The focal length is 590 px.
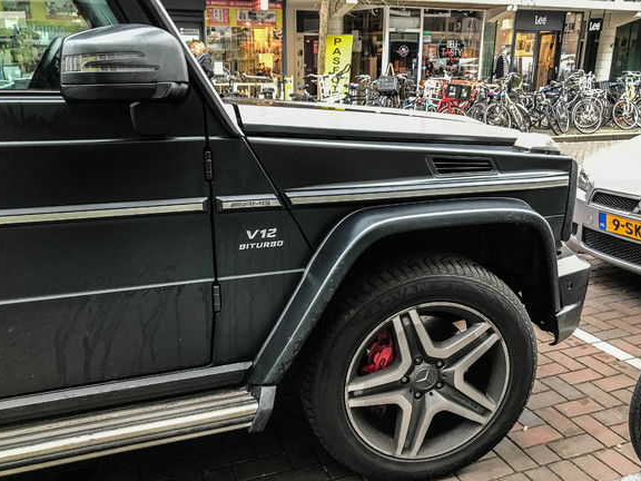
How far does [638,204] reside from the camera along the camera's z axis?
14.7 ft

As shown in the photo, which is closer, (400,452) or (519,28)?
(400,452)

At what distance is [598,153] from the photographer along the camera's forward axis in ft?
18.3

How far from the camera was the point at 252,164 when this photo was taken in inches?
81.1

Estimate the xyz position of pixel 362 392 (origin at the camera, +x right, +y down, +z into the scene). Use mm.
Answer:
(168, 613, 2380)

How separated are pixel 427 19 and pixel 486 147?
57.6ft

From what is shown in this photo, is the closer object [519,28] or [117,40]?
[117,40]

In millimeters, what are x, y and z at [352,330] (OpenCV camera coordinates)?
(121, 343, 2257)

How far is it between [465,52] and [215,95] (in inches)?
758

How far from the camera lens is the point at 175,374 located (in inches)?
84.9

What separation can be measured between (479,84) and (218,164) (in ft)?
43.1

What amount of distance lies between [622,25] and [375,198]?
935 inches

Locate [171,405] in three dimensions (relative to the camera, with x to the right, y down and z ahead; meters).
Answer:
(-0.53, 0.59, 2.13)

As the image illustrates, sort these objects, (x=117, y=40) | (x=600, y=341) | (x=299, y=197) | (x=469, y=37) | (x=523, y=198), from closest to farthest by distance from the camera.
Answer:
(x=117, y=40) < (x=299, y=197) < (x=523, y=198) < (x=600, y=341) < (x=469, y=37)

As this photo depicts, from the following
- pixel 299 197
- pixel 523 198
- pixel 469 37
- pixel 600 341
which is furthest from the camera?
pixel 469 37

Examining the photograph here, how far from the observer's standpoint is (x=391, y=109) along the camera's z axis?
3317 mm

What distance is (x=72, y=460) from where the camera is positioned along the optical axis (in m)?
1.98

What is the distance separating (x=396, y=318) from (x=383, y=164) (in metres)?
0.61

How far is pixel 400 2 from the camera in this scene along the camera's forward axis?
17498 mm

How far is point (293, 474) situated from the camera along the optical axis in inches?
105

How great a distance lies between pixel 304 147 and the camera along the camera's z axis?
214cm

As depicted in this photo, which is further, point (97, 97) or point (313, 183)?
point (313, 183)

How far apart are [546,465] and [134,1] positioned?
2.58 metres
